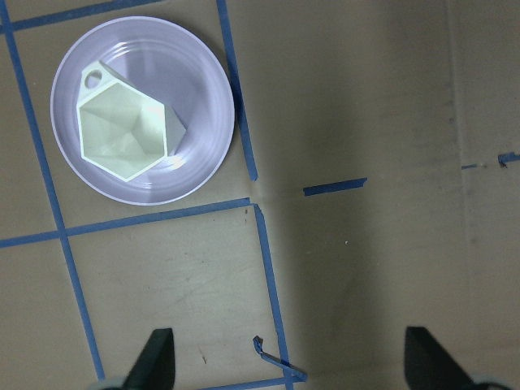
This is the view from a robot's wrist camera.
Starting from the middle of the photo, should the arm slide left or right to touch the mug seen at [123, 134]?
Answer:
left
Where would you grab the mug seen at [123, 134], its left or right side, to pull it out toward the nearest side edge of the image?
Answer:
left
